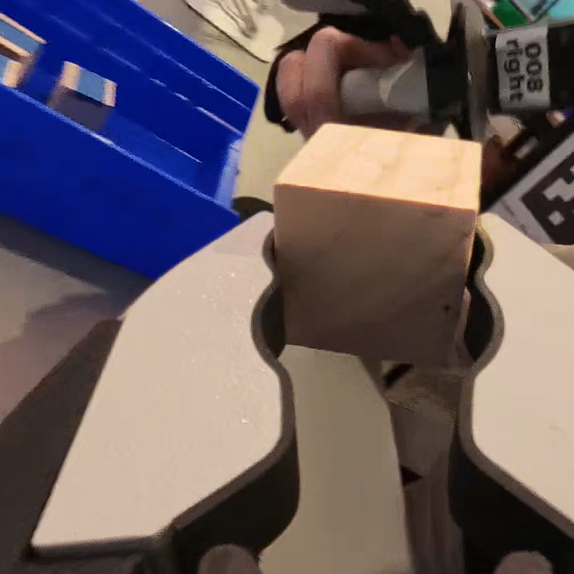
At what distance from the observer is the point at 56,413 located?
83 mm

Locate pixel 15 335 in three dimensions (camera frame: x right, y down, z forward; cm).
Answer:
(-15.6, 2.7, 37.8)

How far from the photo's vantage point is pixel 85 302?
42.1 cm

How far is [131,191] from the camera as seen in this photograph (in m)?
0.399

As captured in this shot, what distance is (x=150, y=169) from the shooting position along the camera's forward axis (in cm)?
38.4

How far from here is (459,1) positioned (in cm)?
24.4

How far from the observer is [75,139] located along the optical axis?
0.373 m

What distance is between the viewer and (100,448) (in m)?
0.078

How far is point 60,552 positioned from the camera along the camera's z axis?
0.221ft

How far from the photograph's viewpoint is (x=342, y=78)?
11.06 inches
